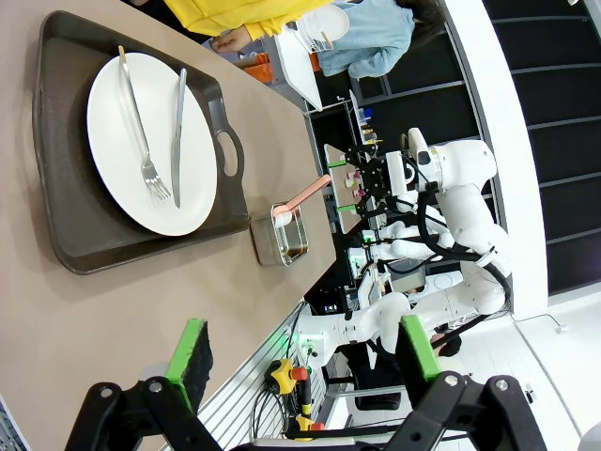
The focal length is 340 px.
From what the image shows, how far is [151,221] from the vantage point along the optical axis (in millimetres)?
376

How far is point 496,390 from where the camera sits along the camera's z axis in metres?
0.09

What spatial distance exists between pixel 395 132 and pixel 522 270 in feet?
9.04

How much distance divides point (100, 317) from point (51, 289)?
0.06 metres

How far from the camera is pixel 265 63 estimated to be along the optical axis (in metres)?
2.33

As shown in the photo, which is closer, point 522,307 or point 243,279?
point 243,279

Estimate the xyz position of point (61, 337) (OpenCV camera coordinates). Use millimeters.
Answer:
(-217, 98, 249)

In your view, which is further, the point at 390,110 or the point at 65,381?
the point at 390,110

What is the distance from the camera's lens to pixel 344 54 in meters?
1.94

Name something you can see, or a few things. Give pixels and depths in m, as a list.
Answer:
- plate (137,141): 0.381 m

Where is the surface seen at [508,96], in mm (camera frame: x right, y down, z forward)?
(2897, -1859, 3858)

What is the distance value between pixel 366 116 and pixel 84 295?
5088mm

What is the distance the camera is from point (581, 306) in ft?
11.70

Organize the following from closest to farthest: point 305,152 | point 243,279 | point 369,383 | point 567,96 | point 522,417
point 522,417 → point 243,279 → point 305,152 → point 369,383 → point 567,96

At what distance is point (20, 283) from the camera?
0.22 metres

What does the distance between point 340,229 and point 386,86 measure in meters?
3.49

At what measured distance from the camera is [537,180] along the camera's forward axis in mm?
3950

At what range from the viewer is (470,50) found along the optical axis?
3906 mm
